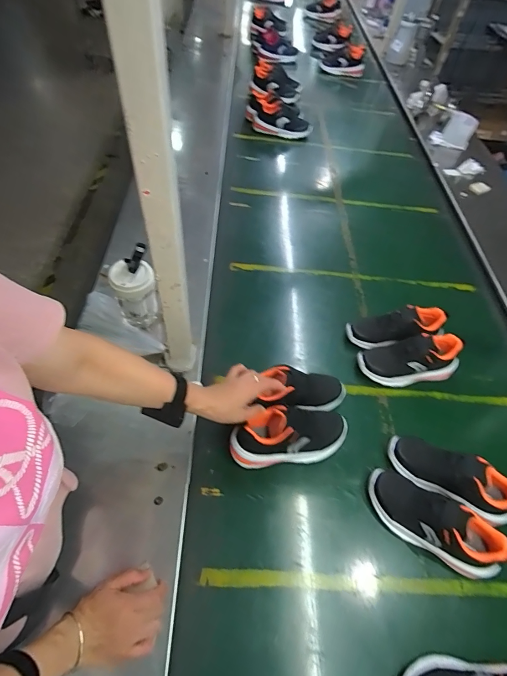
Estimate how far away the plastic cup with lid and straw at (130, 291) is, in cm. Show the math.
Edge pixels: (124, 258), (147, 329)
Actual span across the view ≈ 15.8 cm
Span in pixels = sqrt((147 - 124)^2 + (329 - 258)^2) = 75 px
Focal length ≈ 360 px
Distance from the camera = focal length * actual span / span in pixels = 360 * 15.8 / 75 = 75.8 cm
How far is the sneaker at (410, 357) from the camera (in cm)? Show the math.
Edge pixels: (357, 365), (463, 347)
Actual span across the view ≈ 23.8 cm
Span in pixels = sqrt((463 - 357)^2 + (365 - 347)^2) = 108 px
Distance from the camera = focal length * actual span / span in pixels = 360 * 23.8 / 108 = 79.3 cm
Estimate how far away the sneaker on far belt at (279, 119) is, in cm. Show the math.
Edge pixels: (246, 111), (311, 127)
Actual span across the view ≈ 26.5 cm
Span in pixels = sqrt((311 - 246)^2 + (127 - 111)^2) = 67 px
Distance from the camera = focal length * actual span / span in pixels = 360 * 26.5 / 67 = 142.4 cm
